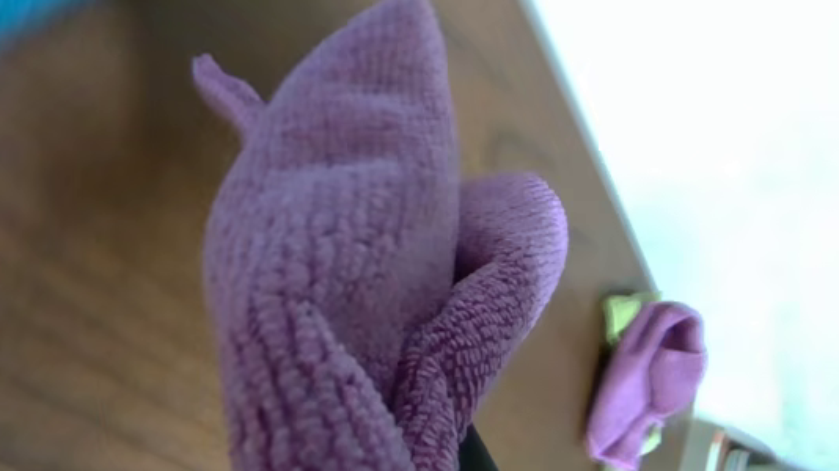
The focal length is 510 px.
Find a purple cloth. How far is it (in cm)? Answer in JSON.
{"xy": [654, 372], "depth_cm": 48.3}
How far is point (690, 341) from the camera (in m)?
0.50
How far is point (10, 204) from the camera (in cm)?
14.3
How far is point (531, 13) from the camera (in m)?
0.35
